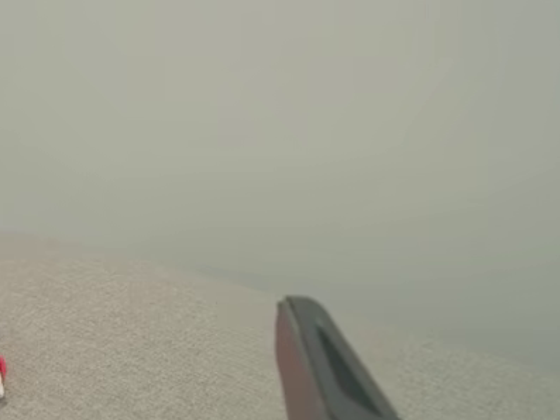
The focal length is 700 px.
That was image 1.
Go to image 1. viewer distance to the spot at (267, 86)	71 centimeters
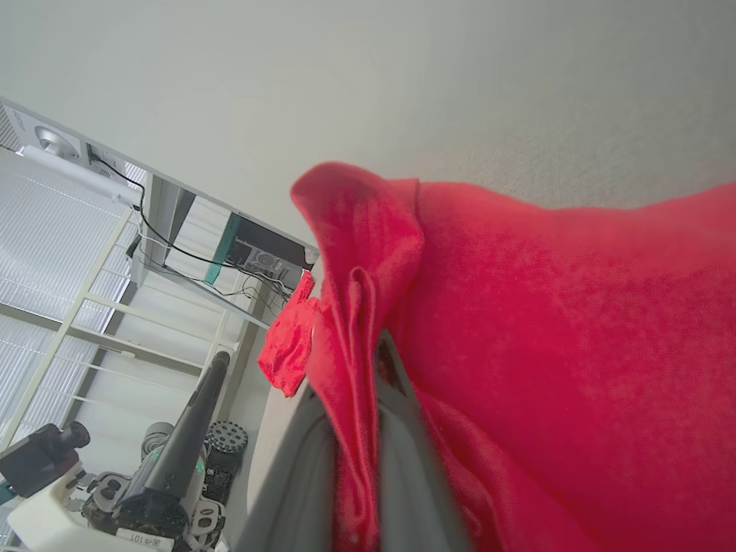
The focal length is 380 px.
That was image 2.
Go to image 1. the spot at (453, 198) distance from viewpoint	67 centimeters
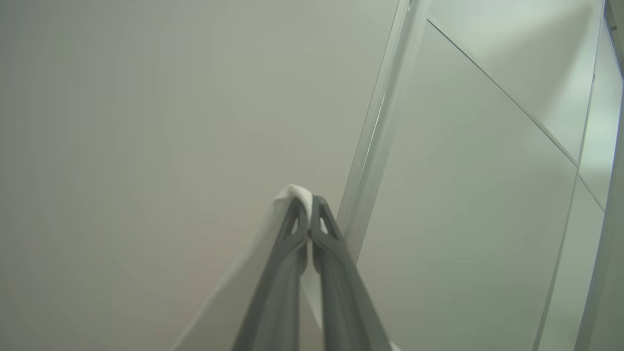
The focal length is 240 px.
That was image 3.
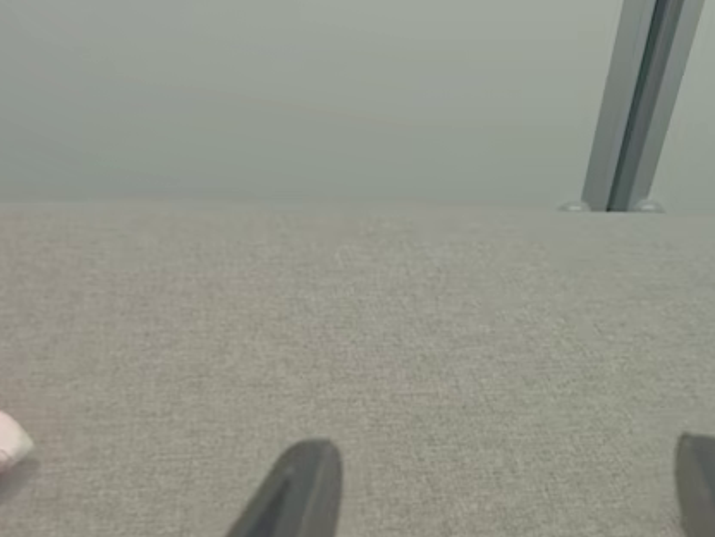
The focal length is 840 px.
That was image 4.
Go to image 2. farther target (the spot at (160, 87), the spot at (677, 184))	the spot at (160, 87)
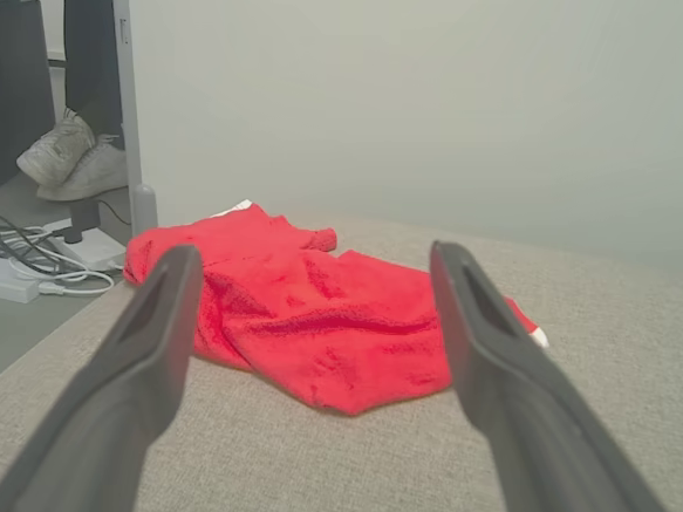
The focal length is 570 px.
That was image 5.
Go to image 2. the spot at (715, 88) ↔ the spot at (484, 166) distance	15 centimeters
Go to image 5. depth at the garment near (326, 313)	33 centimeters
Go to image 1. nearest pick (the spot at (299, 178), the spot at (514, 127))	the spot at (514, 127)
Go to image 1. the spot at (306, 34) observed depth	68 centimeters
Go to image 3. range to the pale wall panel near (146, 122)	28 centimeters
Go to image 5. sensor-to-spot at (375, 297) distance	34 centimeters
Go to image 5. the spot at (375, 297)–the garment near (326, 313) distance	3 centimeters
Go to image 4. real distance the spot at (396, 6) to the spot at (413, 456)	47 centimeters
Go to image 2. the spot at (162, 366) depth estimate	226 centimeters
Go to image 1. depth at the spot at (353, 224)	72 centimeters
